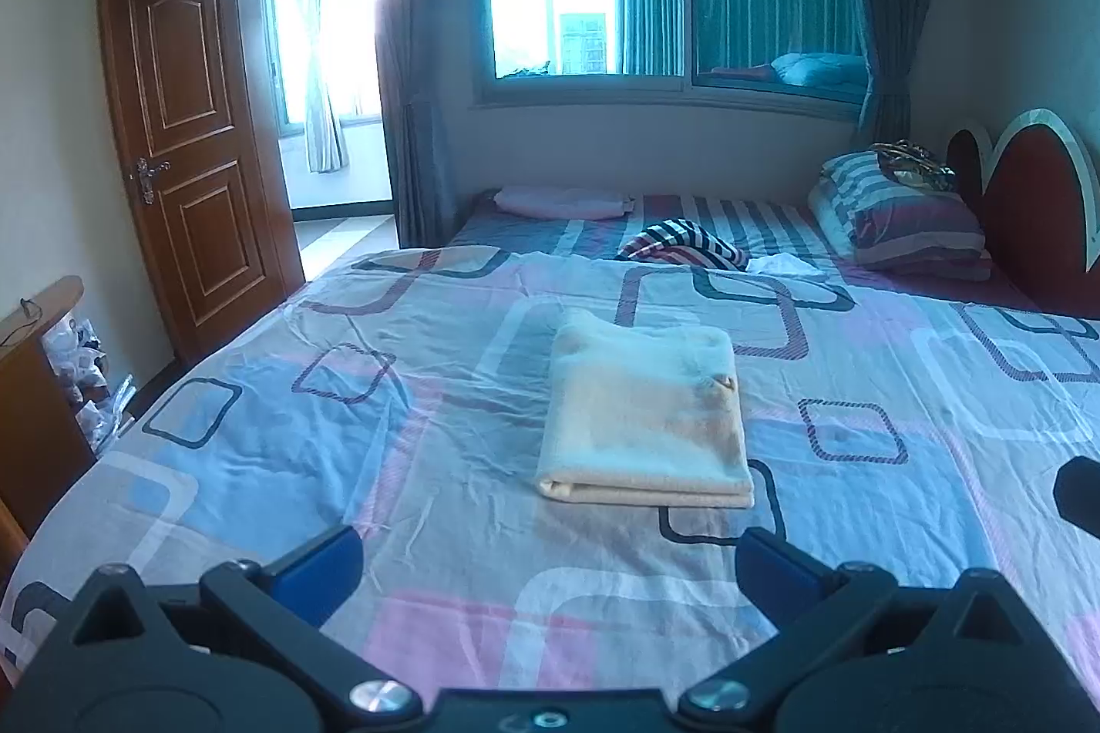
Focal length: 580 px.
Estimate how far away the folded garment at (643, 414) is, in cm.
53.3
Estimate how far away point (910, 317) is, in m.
0.742
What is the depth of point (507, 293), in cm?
80.9
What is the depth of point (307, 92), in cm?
349.6
